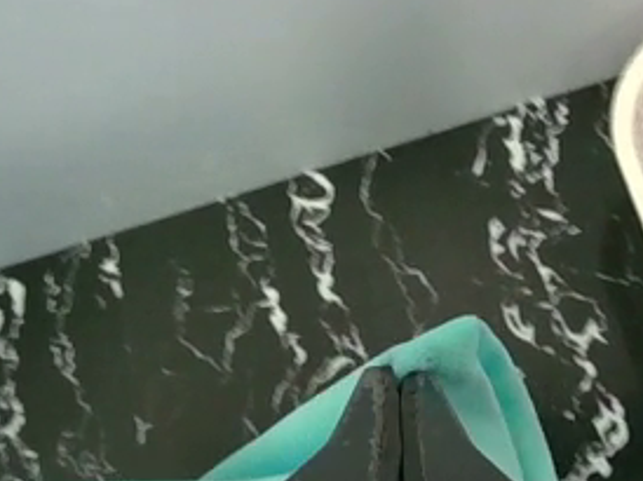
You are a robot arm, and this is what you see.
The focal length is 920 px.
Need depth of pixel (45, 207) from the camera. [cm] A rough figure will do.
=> ~56 cm
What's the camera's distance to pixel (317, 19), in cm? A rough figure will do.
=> ~45 cm
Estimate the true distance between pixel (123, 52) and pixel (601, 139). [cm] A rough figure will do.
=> ~28 cm
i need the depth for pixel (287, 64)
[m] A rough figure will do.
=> ~0.48 m
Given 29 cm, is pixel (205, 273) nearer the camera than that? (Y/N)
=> N
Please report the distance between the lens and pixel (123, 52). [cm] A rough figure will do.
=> ~45 cm
